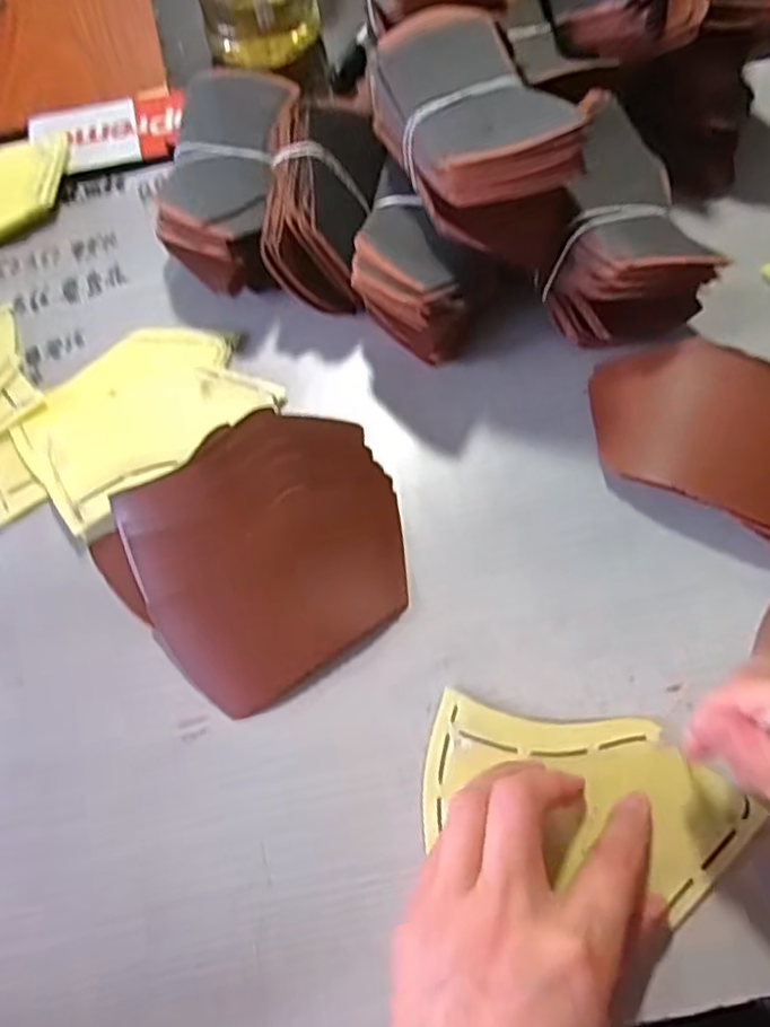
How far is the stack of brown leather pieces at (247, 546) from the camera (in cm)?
36.9
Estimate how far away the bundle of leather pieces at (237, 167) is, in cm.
46.9
